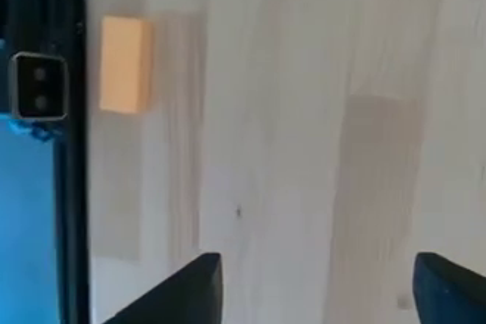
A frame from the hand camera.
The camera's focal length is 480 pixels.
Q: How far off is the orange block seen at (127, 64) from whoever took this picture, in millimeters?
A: 325 millimeters.
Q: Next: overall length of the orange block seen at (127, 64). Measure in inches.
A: 2.6 inches.
